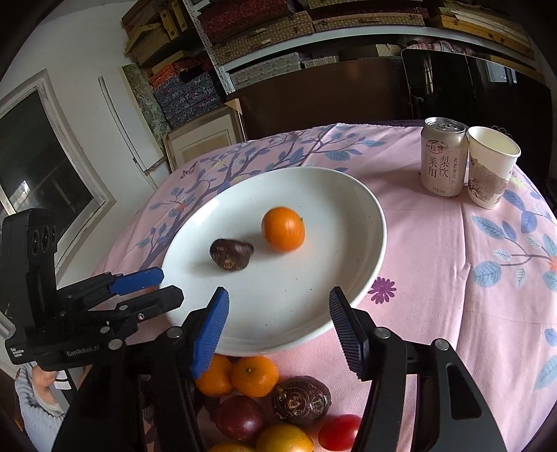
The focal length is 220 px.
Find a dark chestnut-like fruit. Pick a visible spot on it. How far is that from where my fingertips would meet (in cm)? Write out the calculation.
Where the fingertips would meet: pixel (281, 296), depth ~ 12.9 cm
Dark chestnut-like fruit: pixel (232, 257), depth ~ 22.7 cm
Forward = object depth - fingertip depth = 22.7 - 12.9 = 9.8 cm
Right of the fingertips ~ -5.3 cm
Down from the fingertips ~ -1.4 cm
Straight-line distance = sqrt(forward**2 + right**2 + down**2) = sqrt(9.8**2 + (-5.3)**2 + (-1.4)**2) = 11.2 cm
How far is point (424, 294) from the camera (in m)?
0.150
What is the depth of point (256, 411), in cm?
11.2
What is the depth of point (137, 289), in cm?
17.9
